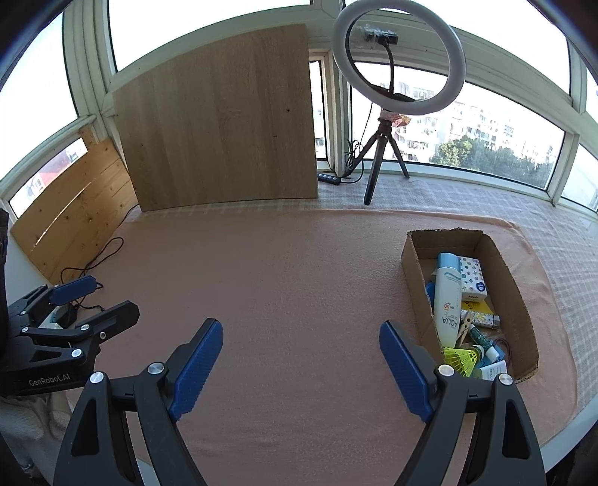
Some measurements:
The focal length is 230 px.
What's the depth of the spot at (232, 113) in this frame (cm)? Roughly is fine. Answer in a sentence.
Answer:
The spot at (232, 113) has a depth from the camera of 41 centimetres.
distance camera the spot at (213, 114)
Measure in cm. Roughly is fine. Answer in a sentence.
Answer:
The depth of the spot at (213, 114) is 42 centimetres.
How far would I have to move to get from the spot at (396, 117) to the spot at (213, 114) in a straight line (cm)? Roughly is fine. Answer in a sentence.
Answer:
The spot at (396, 117) and the spot at (213, 114) sit about 39 centimetres from each other.
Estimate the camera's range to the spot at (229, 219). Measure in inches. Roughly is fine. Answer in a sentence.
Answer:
The spot at (229, 219) has a depth from the camera of 20 inches.
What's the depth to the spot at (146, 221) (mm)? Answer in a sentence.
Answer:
The spot at (146, 221) is at a depth of 561 millimetres.
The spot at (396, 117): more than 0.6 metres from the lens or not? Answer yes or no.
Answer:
No.
